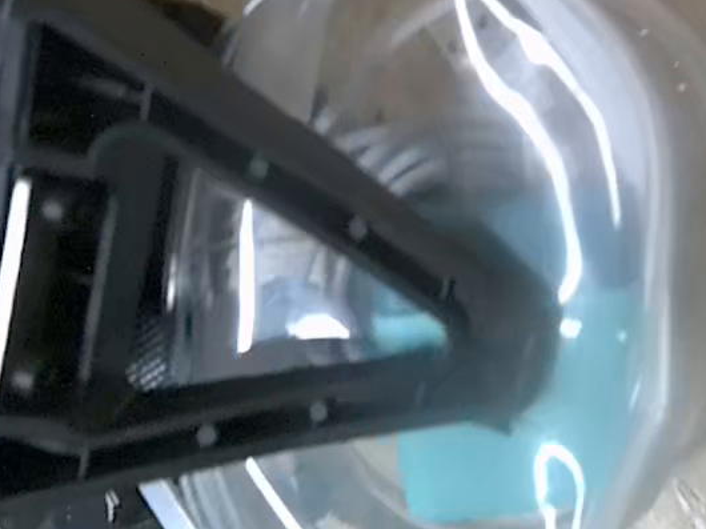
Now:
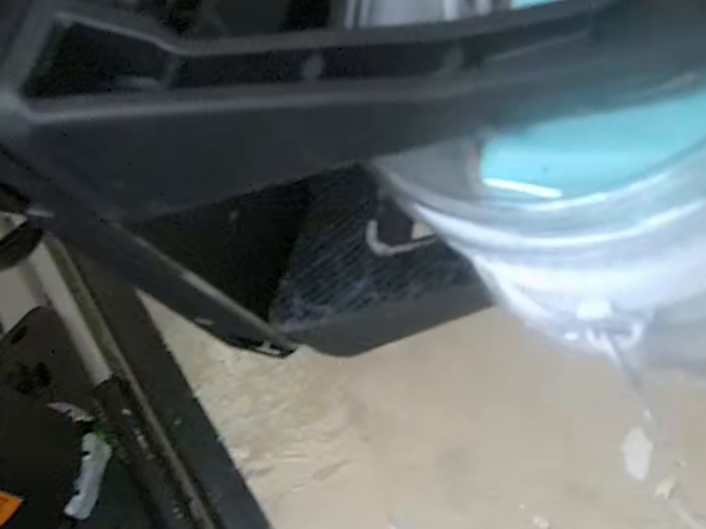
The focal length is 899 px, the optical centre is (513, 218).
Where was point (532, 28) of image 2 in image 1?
moved
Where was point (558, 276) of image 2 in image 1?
moved
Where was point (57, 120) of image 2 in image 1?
moved
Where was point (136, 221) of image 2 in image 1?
moved
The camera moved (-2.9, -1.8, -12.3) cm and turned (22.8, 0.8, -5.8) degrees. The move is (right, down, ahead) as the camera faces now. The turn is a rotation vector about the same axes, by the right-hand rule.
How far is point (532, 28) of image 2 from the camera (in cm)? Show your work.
Match in image 1: it moved, so can't triangulate
Depth by eye ≈ 9.4 cm
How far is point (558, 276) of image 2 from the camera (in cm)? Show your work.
Match in image 1: it moved, so can't triangulate
Depth by eye ≈ 10.1 cm
